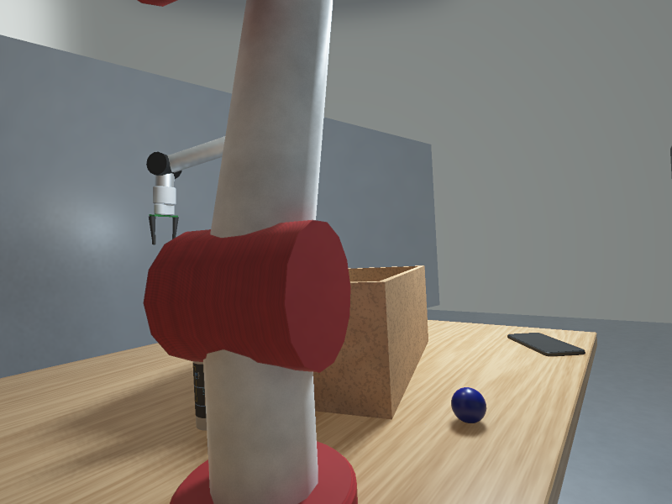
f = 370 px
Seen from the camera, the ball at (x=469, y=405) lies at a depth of 16.5 in.
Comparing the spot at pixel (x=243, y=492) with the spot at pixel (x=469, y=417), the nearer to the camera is the spot at pixel (x=243, y=492).
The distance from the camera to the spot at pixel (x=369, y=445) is 15.6 in.
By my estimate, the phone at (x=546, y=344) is 28.3 in from the camera.
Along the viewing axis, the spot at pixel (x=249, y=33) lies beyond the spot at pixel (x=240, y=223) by 2.0 in.
